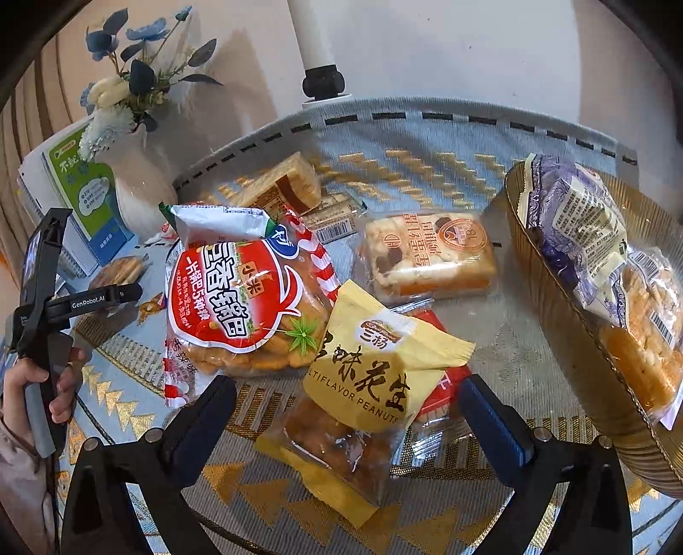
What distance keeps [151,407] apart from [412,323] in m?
0.179

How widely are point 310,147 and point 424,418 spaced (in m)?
0.226

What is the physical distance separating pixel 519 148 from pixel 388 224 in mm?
161

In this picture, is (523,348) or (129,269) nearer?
(523,348)

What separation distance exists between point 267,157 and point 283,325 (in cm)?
21.3

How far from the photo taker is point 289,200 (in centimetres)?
18.2

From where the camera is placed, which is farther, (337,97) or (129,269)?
(129,269)

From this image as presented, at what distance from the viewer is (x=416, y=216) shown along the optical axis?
0.507ft

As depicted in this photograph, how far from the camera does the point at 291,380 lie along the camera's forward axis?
0.468 feet

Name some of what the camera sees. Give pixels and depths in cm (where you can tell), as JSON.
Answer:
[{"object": "red wrapper", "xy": [440, 397], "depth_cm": 11.0}, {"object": "round woven basket", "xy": [568, 308]}, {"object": "clear pack", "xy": [427, 256]}, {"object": "yellow peanut bag", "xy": [367, 376], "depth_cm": 9.5}, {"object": "orange bar", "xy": [640, 354]}]

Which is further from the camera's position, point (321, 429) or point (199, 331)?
point (199, 331)

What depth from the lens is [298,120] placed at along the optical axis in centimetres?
19.0

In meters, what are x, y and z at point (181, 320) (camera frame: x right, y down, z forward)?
(-0.085, 0.011, 0.120)

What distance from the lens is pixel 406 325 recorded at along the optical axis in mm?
101

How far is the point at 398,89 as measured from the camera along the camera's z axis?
0.698ft

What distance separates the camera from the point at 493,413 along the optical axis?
0.073 metres

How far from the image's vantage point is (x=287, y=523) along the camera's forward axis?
88mm

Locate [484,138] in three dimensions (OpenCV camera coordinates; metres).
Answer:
(0.123, -0.140, 0.174)
